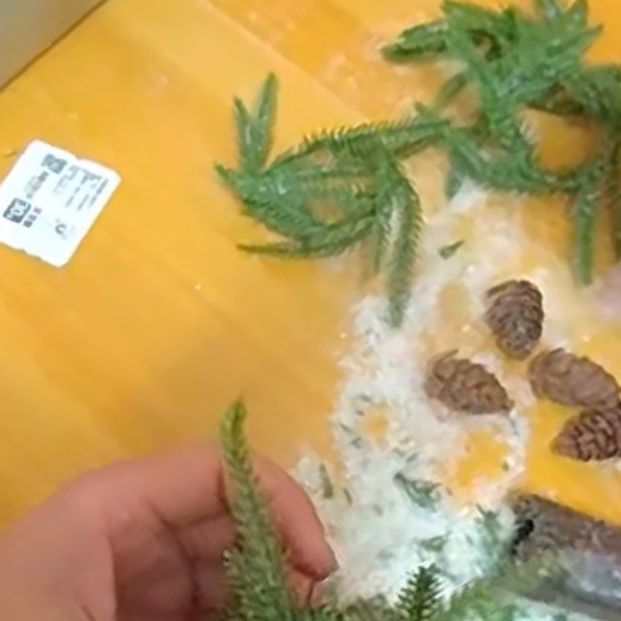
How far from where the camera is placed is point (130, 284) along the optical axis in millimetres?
434

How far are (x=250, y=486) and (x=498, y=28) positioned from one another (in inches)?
14.47

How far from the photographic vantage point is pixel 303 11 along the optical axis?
1.780 ft

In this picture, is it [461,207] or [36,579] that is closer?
[36,579]

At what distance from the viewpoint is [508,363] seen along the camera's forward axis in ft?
1.43

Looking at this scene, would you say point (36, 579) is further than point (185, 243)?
No

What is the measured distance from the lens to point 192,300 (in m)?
0.43

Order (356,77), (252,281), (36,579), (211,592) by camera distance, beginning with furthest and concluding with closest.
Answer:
(356,77) > (252,281) > (211,592) > (36,579)

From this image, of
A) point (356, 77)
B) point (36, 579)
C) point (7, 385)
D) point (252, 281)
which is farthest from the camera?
point (356, 77)

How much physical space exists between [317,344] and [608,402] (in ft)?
0.41

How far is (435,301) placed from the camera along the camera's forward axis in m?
0.45

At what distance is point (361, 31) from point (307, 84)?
0.145 feet

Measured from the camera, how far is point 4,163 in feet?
1.52

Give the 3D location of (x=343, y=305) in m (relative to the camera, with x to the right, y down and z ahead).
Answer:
(0.014, -0.002, 0.443)

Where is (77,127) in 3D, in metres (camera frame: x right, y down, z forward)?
(-0.117, -0.091, 0.483)

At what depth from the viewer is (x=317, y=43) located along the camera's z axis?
532 millimetres

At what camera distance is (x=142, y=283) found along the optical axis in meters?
0.43

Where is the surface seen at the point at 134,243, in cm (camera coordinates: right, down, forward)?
(-8.3, -3.1, 44.9)

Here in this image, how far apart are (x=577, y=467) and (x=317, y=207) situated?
0.16m

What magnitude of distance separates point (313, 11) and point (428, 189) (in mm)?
134

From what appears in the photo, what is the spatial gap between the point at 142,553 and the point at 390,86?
34.6 cm

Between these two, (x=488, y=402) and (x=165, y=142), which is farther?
(x=165, y=142)

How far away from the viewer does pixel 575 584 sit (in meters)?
0.36
